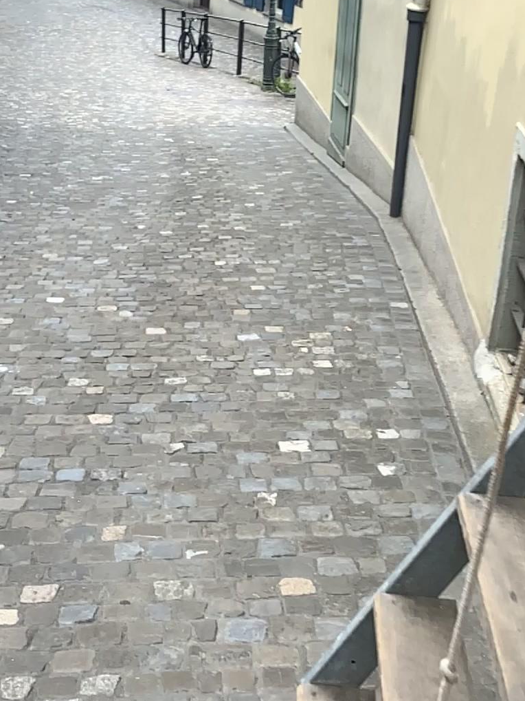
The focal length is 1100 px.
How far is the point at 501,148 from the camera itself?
14.7ft

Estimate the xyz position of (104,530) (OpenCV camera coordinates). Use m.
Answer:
(-0.44, 0.50, 3.04)

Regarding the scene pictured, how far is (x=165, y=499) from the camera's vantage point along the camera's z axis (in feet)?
10.6

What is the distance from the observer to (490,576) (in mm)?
1502

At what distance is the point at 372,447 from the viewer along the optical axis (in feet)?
12.0

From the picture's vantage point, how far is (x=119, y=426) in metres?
3.78

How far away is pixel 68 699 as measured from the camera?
2278mm

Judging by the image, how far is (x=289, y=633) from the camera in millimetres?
2554

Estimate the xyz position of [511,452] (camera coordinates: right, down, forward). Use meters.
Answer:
(0.40, 0.17, 1.77)

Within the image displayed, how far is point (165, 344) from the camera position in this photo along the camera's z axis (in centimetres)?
462

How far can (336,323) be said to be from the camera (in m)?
4.90

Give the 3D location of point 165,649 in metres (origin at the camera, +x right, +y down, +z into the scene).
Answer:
(-0.22, 0.67, 2.48)
